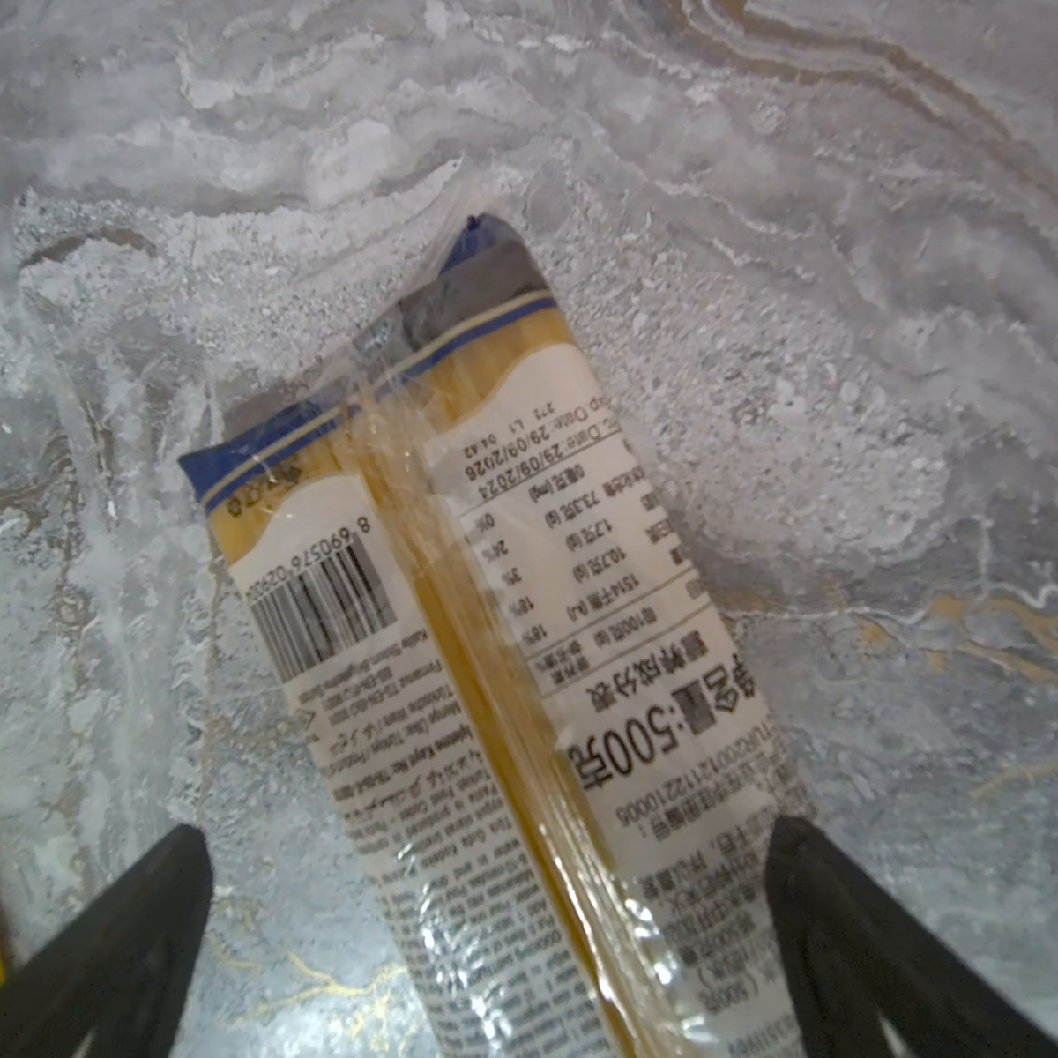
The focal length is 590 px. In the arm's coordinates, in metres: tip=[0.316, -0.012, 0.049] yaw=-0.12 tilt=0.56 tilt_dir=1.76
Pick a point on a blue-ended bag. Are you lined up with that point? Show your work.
Blue-ended bag: pixel (500, 642)
Spot straight below the gripper: (488, 812)
Gap right in the image ≈ 0.001 m
Gap up in the image ≈ 0.030 m
Image right, in the arm's axes = (cos(yaw), sin(yaw)) = (cos(-0.12), sin(-0.12)) = (0.993, -0.120)
Image up, in the arm's axes = (-sin(yaw), cos(yaw)) = (0.120, 0.993)
Move = gap right · image right + gap up · image up = 0.001 · (0.993, -0.120) + 0.030 · (0.120, 0.993) = (0.005, 0.030) m
Target = tip + move = (0.316, -0.012) + (0.005, 0.030) = (0.321, 0.018) m
Distance to move = √(0.005² + 0.030²) = 0.030 m
Lined up (within 0.02 m)? 0.030 ≥ 0.02, so no
